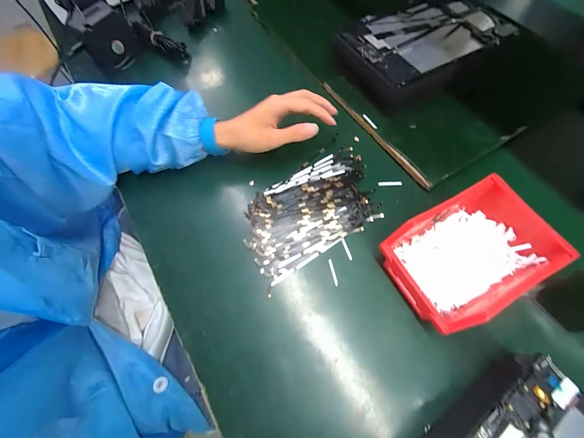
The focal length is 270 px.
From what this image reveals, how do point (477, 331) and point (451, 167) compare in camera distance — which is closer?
point (477, 331)

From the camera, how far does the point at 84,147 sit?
1.103ft

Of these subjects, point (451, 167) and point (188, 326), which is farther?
point (451, 167)

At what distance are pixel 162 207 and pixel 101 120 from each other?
0.12 meters

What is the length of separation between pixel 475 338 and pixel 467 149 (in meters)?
0.25

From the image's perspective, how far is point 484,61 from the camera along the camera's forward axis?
0.41 metres

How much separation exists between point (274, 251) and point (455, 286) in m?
0.20

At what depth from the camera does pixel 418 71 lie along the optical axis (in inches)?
14.56

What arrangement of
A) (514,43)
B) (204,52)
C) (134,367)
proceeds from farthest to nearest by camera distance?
(204,52) → (514,43) → (134,367)

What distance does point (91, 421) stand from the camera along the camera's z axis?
331 mm

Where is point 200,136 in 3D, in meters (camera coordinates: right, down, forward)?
(-0.115, -0.104, 0.340)

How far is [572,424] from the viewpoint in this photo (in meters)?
0.21

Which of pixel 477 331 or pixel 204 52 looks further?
pixel 204 52

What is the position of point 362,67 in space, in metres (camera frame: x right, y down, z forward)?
(0.103, -0.223, 0.400)

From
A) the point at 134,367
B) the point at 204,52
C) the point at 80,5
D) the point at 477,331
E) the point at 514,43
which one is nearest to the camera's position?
the point at 477,331

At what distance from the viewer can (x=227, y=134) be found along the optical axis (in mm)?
342

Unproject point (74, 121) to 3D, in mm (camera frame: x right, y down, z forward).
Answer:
(-260, -117, 325)

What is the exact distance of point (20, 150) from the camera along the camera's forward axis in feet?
0.89

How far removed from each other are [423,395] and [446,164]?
285 millimetres

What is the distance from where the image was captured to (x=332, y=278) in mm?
328

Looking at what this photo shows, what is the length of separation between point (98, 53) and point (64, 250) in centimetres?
34.9

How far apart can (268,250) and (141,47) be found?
442 mm

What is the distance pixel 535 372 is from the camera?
22.9cm
